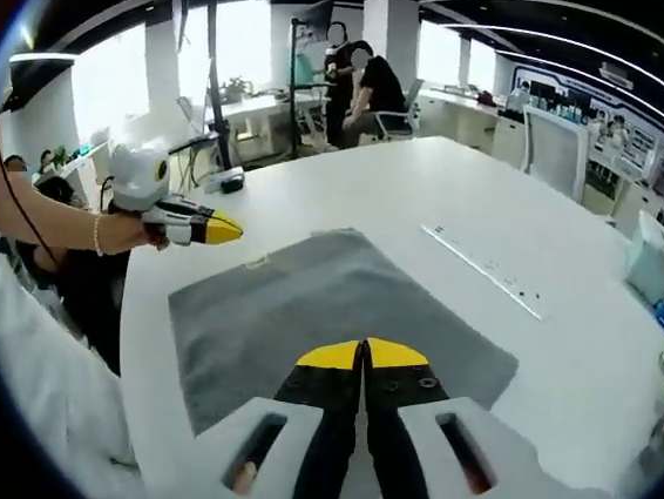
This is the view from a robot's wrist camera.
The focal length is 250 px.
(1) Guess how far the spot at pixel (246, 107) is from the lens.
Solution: 76.7 in
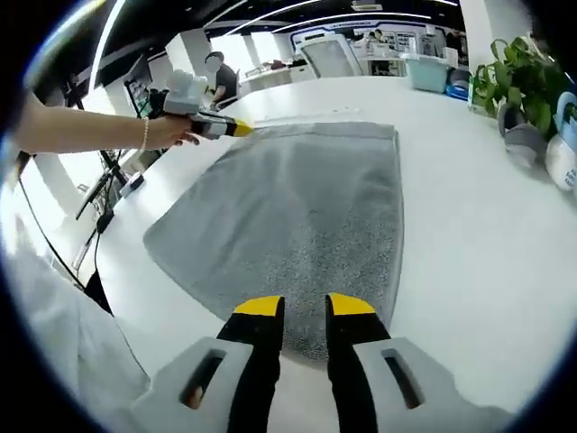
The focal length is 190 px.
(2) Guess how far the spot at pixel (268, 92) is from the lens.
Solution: 33.6 in
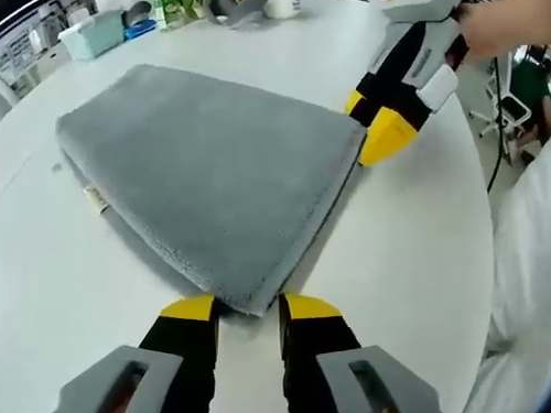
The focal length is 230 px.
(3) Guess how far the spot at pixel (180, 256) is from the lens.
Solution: 4.8 in
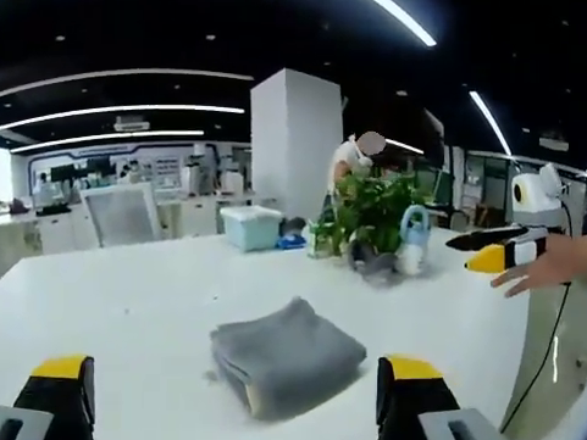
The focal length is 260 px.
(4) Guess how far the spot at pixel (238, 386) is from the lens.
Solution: 11.1 in
